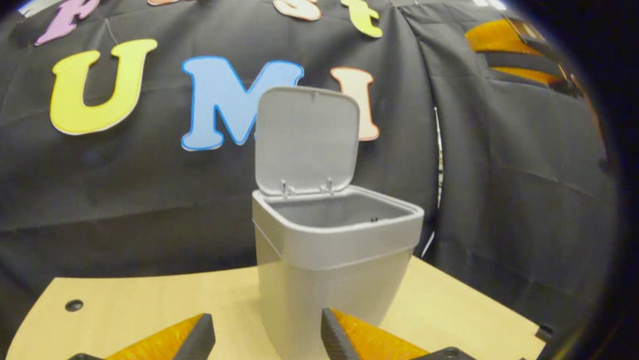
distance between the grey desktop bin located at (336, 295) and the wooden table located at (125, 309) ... 50.0 cm
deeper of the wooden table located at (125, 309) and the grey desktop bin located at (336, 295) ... the wooden table
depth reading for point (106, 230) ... 47.0 cm
